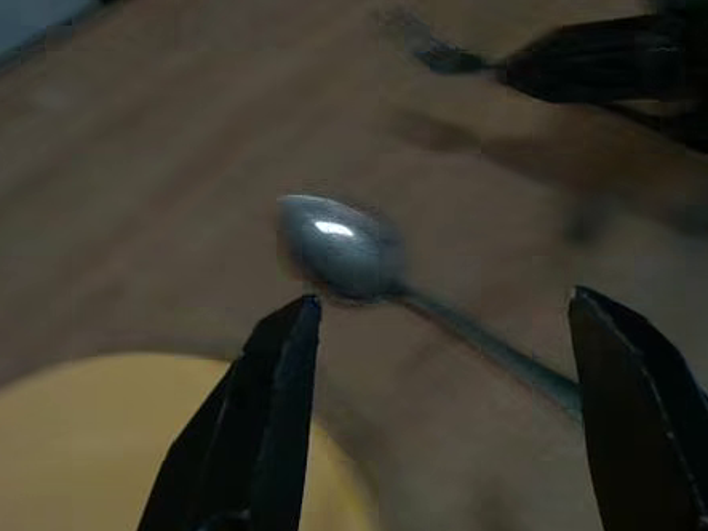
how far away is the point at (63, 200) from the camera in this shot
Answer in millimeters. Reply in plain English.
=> The z-distance from the camera to the point at (63, 200) is 373 millimeters.
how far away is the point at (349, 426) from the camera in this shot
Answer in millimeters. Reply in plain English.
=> The z-distance from the camera to the point at (349, 426) is 250 millimeters.
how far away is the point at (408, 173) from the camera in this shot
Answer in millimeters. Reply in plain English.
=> The z-distance from the camera to the point at (408, 173) is 322 millimeters.
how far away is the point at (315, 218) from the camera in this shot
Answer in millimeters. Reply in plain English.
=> The z-distance from the camera to the point at (315, 218) is 291 millimeters.
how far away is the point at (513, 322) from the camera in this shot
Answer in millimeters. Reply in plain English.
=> The z-distance from the camera to the point at (513, 322) is 255 millimeters.
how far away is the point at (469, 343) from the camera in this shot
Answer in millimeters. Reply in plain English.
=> The z-distance from the camera to the point at (469, 343) is 255 millimeters.
